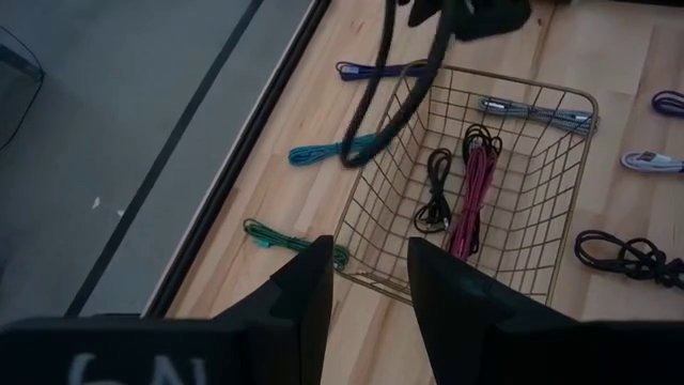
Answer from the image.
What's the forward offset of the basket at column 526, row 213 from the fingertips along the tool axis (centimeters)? 33 centimetres
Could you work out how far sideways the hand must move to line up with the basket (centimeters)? 23 centimetres to the right
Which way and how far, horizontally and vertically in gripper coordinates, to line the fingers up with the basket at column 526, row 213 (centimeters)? 23 centimetres to the right, 13 centimetres down
